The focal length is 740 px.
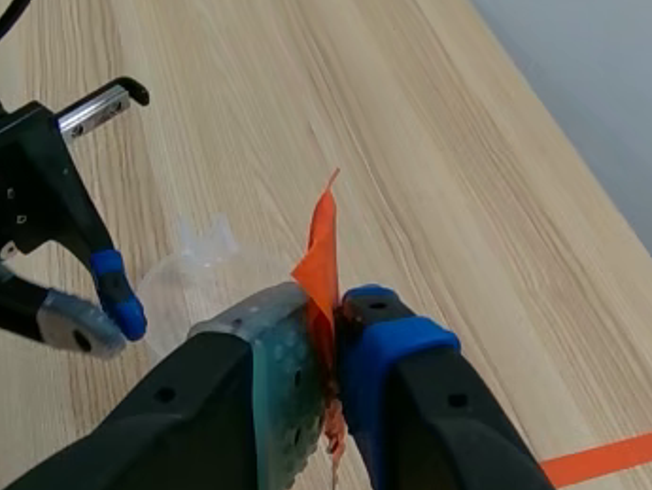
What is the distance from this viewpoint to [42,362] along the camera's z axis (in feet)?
1.53

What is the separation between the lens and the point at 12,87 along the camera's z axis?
62.8 cm

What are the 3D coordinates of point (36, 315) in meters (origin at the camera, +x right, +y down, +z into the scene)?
(-0.099, 0.025, 0.265)

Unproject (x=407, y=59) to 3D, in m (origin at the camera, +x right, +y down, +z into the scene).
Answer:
(0.083, -0.186, 0.756)

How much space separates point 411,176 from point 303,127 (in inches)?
4.07

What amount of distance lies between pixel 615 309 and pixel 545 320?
0.07 m

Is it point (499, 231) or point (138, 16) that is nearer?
point (499, 231)

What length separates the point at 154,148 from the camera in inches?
23.97

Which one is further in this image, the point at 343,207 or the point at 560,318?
the point at 343,207

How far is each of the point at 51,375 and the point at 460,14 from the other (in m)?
0.60

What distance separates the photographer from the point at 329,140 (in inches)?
25.70

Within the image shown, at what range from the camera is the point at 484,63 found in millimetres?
780

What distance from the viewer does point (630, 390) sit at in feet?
1.71

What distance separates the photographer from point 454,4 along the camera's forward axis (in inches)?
33.33

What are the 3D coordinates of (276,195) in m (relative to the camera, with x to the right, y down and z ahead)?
(-0.037, -0.038, 0.597)

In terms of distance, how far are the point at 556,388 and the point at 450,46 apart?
1.377 feet

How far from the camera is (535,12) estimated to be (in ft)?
2.98

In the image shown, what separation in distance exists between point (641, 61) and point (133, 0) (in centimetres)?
59.2

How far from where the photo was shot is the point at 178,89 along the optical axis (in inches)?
26.07

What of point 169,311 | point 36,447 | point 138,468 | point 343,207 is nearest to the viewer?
point 138,468

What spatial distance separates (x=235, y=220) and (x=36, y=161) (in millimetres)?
297

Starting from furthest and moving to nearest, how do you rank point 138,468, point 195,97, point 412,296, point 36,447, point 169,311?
point 195,97 → point 412,296 → point 169,311 → point 36,447 → point 138,468
